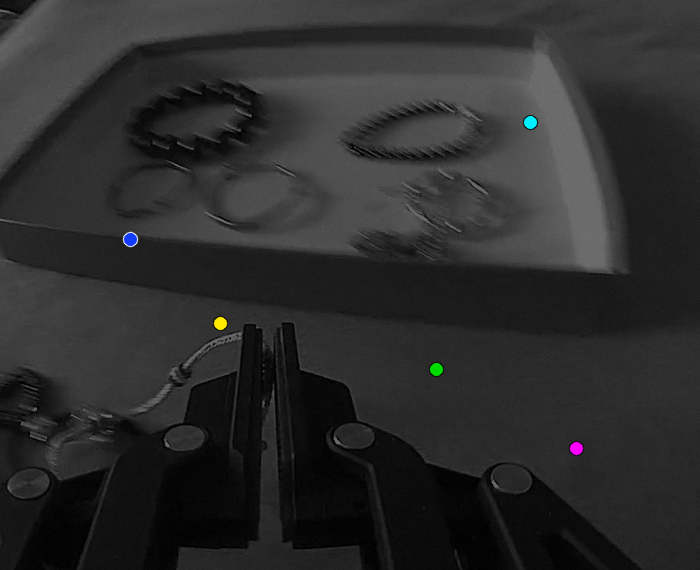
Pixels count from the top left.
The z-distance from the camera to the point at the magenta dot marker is 0.153 m.
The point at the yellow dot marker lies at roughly 0.196 m from the camera.
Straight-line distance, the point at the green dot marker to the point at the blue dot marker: 0.125 m.
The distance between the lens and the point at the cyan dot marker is 0.262 m.
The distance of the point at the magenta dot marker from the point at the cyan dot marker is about 0.184 m.
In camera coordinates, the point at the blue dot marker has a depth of 0.178 m.
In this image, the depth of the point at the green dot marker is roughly 0.178 m.
